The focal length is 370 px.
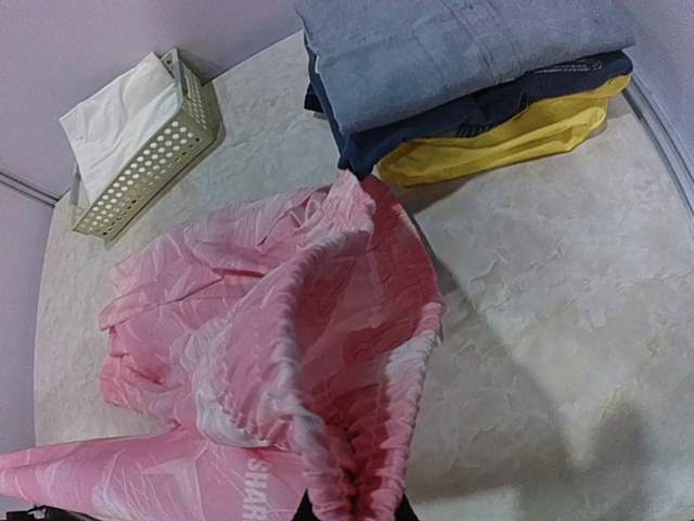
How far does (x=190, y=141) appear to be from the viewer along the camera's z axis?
46.9 centimetres

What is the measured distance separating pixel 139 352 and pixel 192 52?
47.9 cm

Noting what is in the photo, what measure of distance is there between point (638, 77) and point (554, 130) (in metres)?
0.138

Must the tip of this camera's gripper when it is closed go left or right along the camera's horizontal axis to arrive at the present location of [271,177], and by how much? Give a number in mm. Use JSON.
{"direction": "left", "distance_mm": 92}

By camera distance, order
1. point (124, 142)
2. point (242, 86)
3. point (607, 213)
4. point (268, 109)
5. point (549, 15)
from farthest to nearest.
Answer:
point (124, 142) > point (242, 86) > point (268, 109) > point (607, 213) > point (549, 15)

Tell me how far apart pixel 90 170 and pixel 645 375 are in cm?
80.5

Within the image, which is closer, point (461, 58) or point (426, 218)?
point (461, 58)

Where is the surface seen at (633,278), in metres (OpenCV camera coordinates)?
(0.230, 0.016, 0.238)

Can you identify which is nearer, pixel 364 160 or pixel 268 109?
pixel 364 160

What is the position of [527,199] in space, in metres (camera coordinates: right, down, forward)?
(0.155, -0.052, 0.293)

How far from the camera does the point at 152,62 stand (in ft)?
1.651

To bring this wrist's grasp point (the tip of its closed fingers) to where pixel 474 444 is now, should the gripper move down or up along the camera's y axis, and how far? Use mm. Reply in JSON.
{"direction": "down", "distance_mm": 93}

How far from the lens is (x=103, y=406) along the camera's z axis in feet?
1.473

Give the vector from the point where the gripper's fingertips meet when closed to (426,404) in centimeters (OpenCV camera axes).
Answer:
(6.2, 6.5, 18.8)

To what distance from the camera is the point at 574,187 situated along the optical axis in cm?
27.8

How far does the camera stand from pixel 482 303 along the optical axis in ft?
0.941

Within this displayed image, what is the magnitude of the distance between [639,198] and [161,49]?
0.684 m

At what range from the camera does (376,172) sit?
1.188 feet

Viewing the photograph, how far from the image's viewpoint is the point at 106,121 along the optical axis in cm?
53.6

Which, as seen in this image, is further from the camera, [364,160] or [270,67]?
[270,67]

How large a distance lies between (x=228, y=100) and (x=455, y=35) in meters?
0.396

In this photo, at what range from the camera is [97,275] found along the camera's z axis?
54.4 cm

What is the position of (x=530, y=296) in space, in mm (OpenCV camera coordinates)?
(146, 30, 271)

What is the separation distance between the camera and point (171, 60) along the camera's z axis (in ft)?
1.697

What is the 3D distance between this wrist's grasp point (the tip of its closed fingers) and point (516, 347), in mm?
217

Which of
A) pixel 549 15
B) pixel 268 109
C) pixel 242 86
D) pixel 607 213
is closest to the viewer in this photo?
pixel 549 15

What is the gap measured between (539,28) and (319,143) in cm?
26.4
